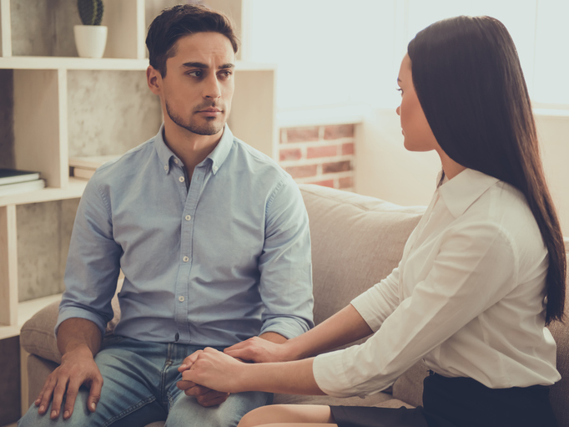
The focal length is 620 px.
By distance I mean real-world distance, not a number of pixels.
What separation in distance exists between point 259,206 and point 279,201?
0.06 metres

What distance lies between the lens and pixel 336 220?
1.87m

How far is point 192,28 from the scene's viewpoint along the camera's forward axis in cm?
164

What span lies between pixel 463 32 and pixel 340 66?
2445mm

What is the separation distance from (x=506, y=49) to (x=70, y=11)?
172 centimetres

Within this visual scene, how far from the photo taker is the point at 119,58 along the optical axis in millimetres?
2158

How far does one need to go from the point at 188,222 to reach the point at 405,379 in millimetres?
685

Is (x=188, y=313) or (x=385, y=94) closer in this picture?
(x=188, y=313)

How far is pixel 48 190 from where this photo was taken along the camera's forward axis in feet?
6.51

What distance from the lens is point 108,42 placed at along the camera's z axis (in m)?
2.26

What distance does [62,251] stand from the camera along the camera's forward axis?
2422mm

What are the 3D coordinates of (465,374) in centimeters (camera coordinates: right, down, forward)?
(33, 29, 111)

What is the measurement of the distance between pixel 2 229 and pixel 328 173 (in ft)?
6.02

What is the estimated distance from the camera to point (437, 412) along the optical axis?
1153 mm

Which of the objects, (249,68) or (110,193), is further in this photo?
(249,68)

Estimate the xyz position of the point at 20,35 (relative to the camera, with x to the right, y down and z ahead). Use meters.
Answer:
(-0.92, -0.62, 2.14)

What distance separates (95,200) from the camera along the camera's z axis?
64.4 inches

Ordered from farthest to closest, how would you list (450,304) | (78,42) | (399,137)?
(399,137) > (78,42) > (450,304)

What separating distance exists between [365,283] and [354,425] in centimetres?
62

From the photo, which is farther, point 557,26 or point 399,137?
point 399,137

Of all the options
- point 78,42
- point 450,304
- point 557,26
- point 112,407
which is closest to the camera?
point 450,304

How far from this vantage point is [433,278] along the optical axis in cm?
107

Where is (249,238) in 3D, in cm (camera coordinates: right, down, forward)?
(-9, 6, 158)
